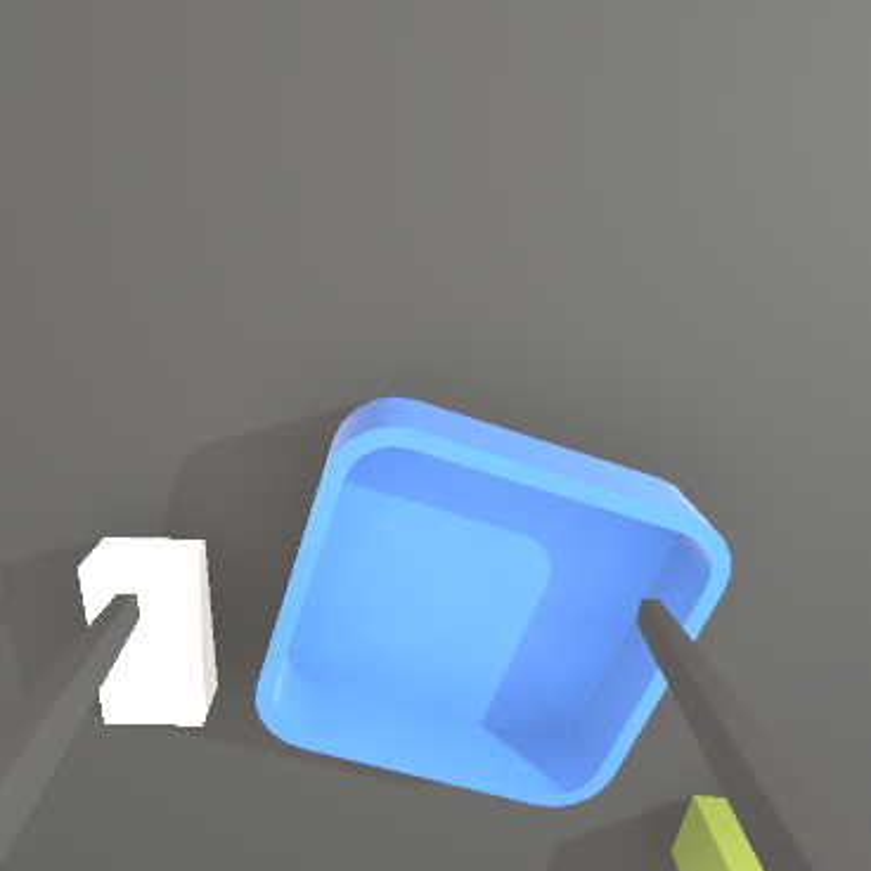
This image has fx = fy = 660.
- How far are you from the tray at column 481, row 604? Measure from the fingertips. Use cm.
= 11.2
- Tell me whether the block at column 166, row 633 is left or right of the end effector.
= left
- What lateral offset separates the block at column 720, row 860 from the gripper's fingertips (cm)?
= 13.0 right
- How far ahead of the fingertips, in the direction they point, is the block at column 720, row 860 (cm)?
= 6.0
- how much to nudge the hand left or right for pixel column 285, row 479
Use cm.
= 3.9 left
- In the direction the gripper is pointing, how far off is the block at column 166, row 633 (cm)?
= 7.0
